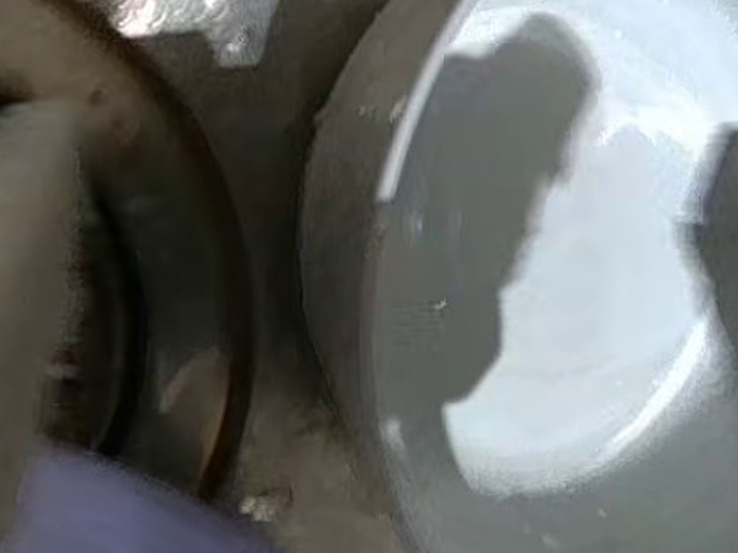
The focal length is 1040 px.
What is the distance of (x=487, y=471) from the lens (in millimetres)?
173

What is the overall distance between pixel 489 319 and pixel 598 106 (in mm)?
40

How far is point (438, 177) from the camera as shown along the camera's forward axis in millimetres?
163

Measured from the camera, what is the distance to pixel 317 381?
16.6cm

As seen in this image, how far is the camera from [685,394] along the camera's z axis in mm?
190

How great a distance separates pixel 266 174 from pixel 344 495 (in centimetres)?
5.8

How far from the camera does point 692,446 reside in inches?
7.40

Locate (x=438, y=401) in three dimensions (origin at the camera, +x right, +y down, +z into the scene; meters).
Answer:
(0.011, 0.020, 0.168)

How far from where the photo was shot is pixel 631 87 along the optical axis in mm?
175

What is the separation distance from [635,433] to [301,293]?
0.066 metres

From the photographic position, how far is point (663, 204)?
0.597 feet

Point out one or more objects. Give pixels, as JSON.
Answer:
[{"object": "upright mug", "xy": [709, 114]}]

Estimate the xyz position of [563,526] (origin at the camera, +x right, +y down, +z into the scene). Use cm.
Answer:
(3.1, 4.1, 17.4)

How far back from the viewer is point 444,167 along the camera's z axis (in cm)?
16.3

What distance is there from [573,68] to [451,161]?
0.088 feet
